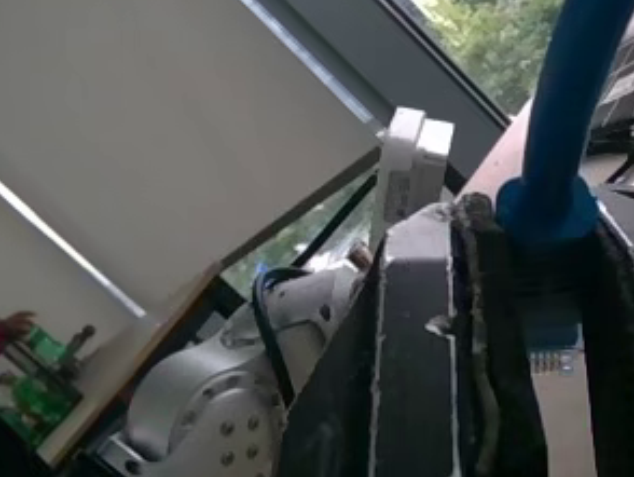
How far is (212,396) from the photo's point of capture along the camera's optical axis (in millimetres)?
371

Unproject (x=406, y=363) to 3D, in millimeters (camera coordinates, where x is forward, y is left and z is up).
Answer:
(67, -7, -10)

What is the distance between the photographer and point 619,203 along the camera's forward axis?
87 millimetres

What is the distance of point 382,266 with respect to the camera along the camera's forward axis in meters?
0.078

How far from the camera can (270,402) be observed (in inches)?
14.89

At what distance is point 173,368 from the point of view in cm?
39.0

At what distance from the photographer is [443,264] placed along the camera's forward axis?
78mm

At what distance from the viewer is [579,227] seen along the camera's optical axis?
83mm

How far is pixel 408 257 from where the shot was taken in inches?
3.10

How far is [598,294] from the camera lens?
8.0cm

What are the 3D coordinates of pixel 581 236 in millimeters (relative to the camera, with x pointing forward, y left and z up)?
(83, -26, 0)

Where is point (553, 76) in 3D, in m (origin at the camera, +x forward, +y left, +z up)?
(0.071, -0.020, 0.014)
